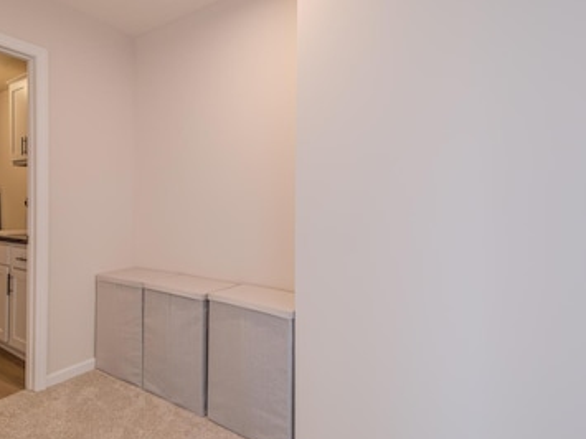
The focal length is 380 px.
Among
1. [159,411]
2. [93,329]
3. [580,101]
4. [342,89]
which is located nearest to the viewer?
[580,101]

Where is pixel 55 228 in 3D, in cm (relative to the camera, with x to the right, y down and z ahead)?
(-155, 6, 223)

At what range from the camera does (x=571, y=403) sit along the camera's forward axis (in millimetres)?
1347

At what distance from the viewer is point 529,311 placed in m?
1.38

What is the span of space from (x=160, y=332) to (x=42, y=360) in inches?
30.8

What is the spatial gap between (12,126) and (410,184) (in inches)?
129

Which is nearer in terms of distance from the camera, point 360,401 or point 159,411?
point 360,401

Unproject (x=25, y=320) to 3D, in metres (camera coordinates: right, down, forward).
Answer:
(-1.90, 0.72, 2.42)

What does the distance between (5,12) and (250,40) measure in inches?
57.2

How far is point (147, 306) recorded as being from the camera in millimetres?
2287

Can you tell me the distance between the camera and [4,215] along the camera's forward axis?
13.5 feet

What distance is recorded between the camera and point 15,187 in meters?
3.96

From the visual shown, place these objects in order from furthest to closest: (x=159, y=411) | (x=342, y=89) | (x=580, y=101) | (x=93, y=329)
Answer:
(x=93, y=329), (x=159, y=411), (x=342, y=89), (x=580, y=101)

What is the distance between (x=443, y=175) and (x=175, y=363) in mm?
1730

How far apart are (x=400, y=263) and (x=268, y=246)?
0.92m

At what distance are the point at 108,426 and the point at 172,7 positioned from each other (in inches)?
101

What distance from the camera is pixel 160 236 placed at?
270 centimetres

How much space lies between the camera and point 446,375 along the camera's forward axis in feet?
4.92

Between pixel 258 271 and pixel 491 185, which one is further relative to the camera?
pixel 258 271

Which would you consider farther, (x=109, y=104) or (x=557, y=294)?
(x=109, y=104)

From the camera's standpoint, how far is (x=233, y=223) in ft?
7.87

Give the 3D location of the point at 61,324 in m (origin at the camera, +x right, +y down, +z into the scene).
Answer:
(-1.53, 0.69, 2.29)

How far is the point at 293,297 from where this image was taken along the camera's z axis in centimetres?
209
